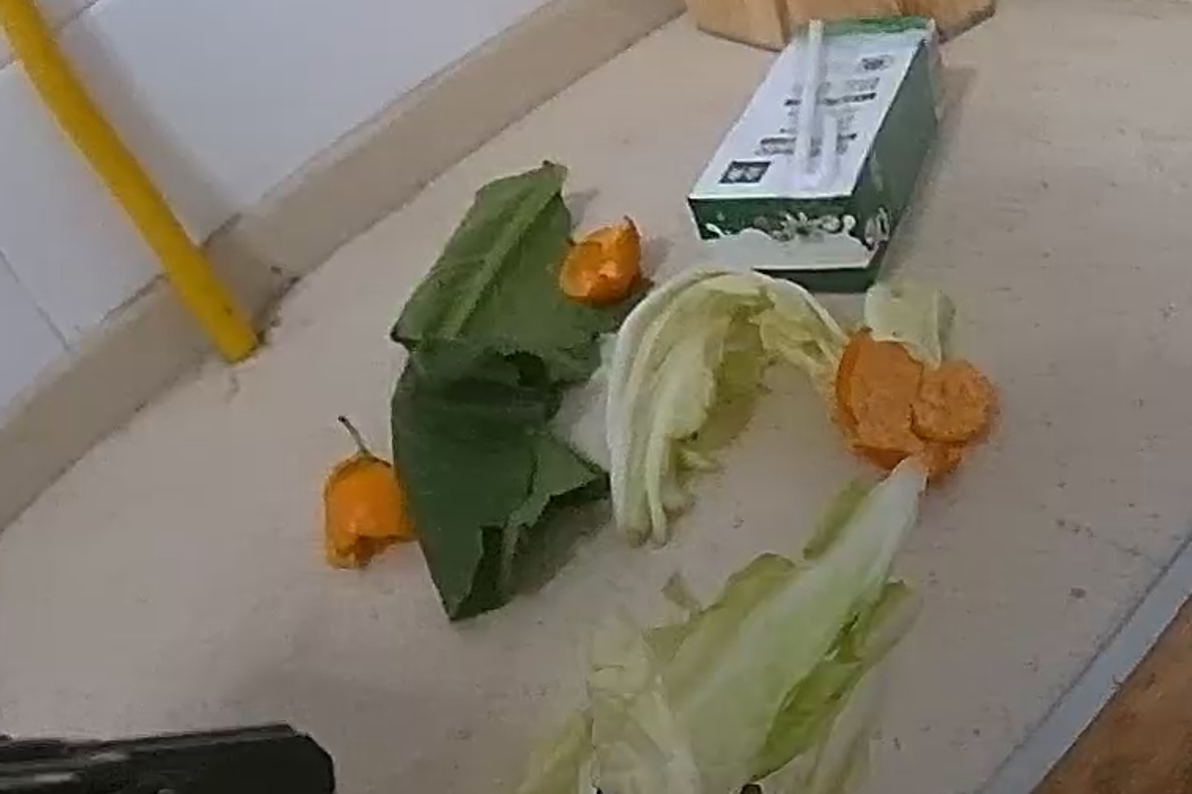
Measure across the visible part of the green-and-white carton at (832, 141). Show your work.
Real size ~ 6.6 cm
Edge pixels: (748, 101), (921, 185)
Apparent size = sqrt((921 - 748)**2 + (185 - 101)**2) = 192 px
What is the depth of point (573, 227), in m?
0.471
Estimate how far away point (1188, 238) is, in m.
0.330
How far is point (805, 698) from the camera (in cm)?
16.0
